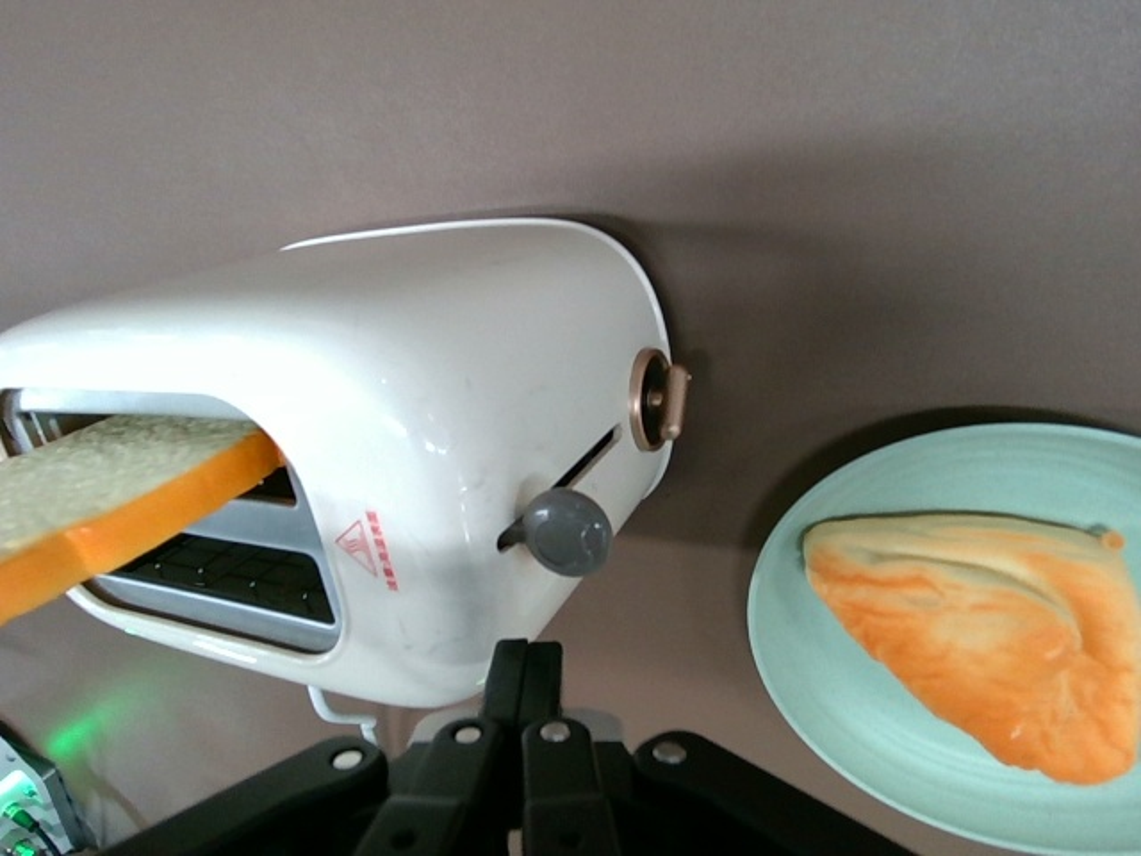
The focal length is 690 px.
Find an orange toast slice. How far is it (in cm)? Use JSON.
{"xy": [1001, 616], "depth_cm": 23.8}
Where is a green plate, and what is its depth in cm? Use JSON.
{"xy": [1063, 473], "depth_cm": 24.7}
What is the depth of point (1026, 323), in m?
0.24
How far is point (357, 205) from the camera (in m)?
0.34
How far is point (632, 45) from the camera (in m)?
0.26
